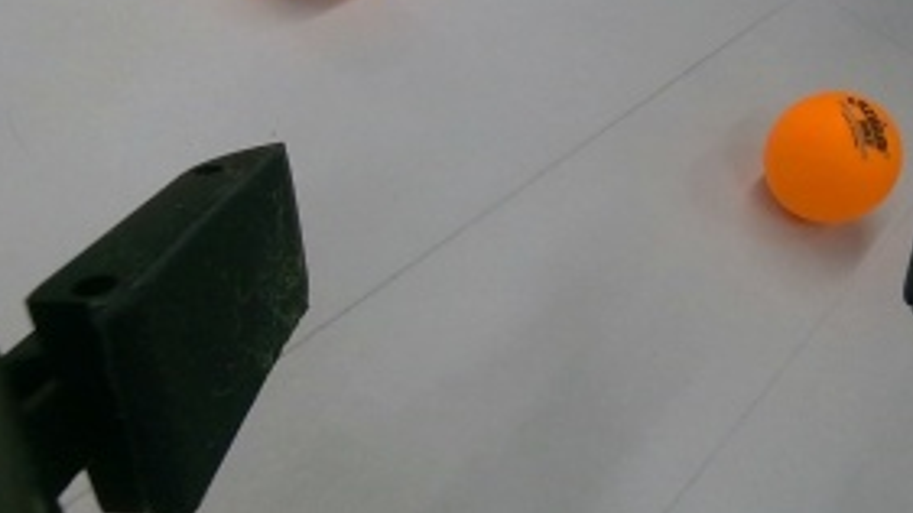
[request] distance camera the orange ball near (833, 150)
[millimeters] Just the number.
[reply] 199
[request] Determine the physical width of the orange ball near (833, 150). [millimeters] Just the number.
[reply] 38
